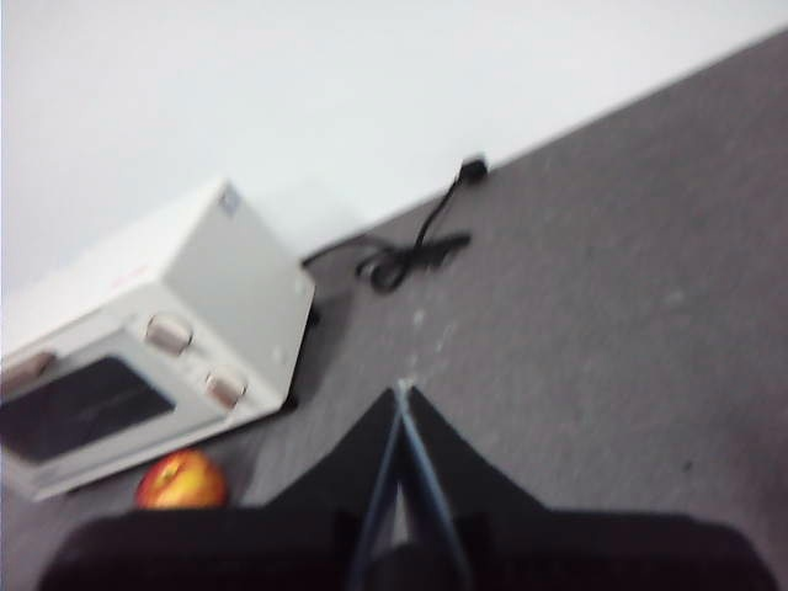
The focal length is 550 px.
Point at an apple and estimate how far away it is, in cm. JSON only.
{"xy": [182, 482], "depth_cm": 47.6}
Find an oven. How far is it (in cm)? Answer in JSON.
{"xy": [149, 339], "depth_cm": 47.1}
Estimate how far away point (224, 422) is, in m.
0.552
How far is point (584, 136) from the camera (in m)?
0.708
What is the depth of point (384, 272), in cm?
67.7
